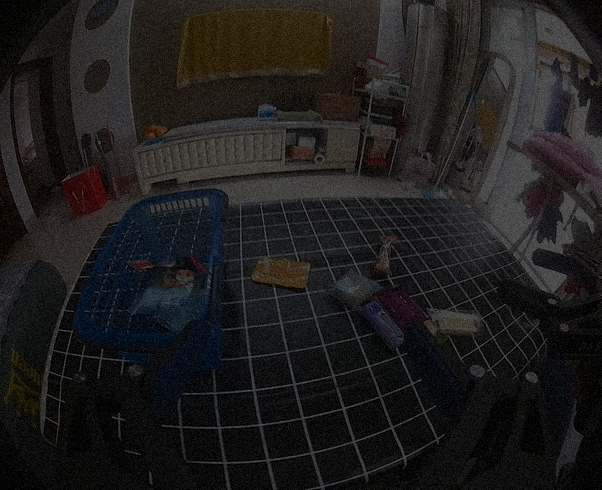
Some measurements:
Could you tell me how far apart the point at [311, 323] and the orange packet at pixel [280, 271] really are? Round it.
10 centimetres

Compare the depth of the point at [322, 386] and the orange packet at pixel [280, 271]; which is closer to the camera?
the point at [322, 386]

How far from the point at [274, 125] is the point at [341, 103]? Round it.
54 centimetres

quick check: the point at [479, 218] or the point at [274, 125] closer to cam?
the point at [479, 218]

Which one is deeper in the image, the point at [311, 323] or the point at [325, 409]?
the point at [311, 323]

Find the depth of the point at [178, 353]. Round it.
7 centimetres

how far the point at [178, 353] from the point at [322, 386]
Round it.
23 centimetres

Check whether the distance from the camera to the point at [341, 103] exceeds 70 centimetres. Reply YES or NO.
YES

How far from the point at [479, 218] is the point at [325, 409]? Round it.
73 centimetres

